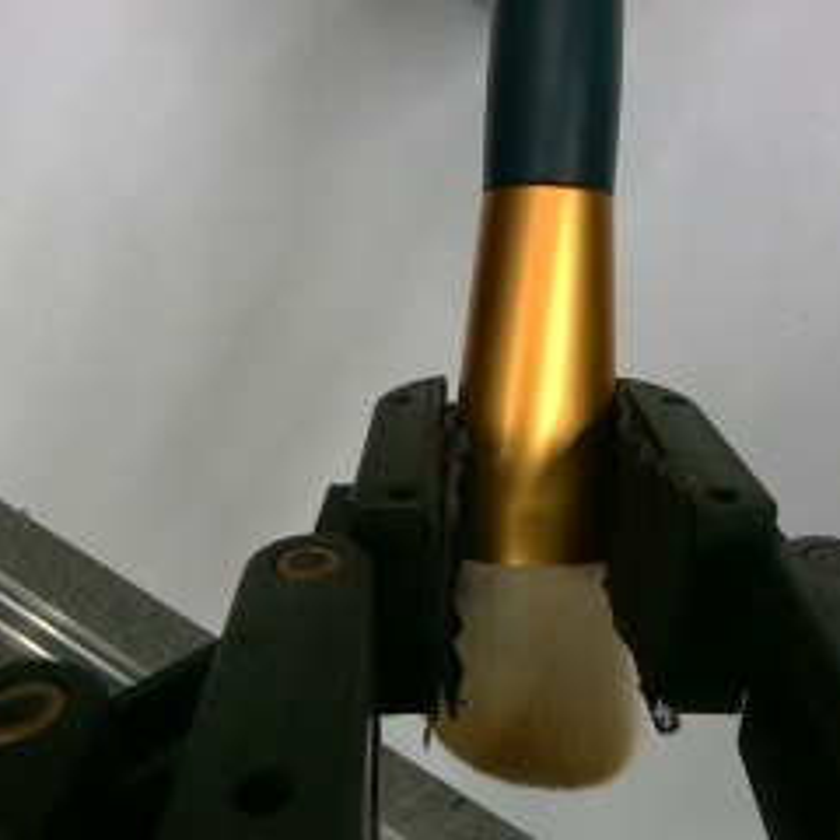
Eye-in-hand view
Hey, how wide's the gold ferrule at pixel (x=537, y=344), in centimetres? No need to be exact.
Maybe 2 centimetres.

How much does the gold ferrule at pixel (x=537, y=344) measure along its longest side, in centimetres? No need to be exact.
Around 5 centimetres, longest side.

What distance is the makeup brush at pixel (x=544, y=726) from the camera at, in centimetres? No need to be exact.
About 9 centimetres.

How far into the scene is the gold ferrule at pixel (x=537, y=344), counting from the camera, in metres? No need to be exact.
I'd say 0.10 metres.

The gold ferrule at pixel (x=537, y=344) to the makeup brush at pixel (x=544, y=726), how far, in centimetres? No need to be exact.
Best guess: 5 centimetres.

